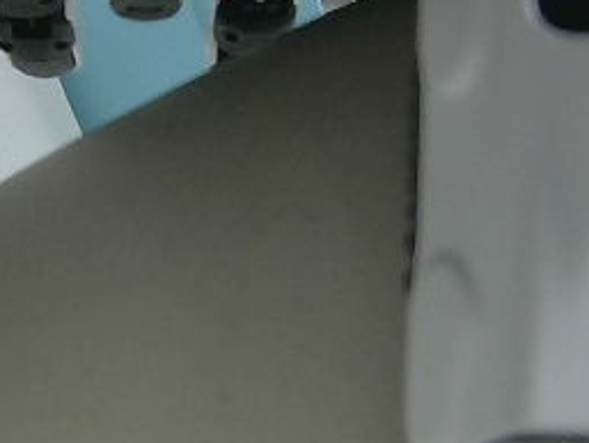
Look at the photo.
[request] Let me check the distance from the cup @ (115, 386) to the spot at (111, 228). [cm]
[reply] My estimate is 1.8 centimetres.
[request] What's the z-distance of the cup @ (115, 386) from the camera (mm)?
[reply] Roughly 115 millimetres from the viewpoint.
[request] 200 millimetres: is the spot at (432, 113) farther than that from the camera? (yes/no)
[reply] no
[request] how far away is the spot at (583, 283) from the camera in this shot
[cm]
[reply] It's about 7.9 centimetres away.
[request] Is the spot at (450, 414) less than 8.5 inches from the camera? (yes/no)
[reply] yes
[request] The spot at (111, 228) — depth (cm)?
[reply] The depth is 11.8 centimetres.
